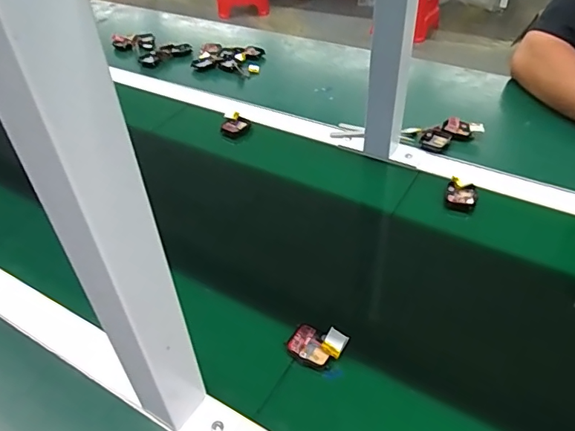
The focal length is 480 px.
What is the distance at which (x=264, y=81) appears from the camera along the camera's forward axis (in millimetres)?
880

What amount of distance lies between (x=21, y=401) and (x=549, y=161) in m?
0.716

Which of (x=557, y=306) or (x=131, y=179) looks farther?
(x=557, y=306)

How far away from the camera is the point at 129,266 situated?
0.928 feet

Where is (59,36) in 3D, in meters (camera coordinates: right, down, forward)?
(-0.094, -0.074, 0.198)

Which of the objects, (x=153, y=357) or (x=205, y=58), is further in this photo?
(x=205, y=58)

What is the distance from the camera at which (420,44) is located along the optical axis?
8.919 ft

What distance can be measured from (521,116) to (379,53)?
0.315 meters

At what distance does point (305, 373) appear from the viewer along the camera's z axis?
0.439m

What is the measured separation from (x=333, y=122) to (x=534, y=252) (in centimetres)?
49.6

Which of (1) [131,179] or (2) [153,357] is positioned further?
(2) [153,357]

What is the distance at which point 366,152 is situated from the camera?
2.241 feet

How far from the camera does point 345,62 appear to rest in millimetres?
910

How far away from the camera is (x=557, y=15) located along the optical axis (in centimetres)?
77.0

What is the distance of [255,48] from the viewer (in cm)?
95.3

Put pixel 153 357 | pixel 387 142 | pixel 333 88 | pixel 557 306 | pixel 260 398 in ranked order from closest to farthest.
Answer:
1. pixel 153 357
2. pixel 260 398
3. pixel 387 142
4. pixel 333 88
5. pixel 557 306

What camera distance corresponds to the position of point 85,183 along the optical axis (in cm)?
23.8

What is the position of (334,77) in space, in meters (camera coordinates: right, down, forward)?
(0.084, -0.247, 0.863)

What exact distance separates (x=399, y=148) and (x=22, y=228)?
0.499m

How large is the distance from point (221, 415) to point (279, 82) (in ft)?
2.023

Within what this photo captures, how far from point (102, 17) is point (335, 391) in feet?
3.522

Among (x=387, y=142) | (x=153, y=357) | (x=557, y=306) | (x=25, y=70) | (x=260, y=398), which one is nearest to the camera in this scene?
(x=25, y=70)

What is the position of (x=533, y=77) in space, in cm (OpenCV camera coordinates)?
(39.4, -22.0, 77.2)
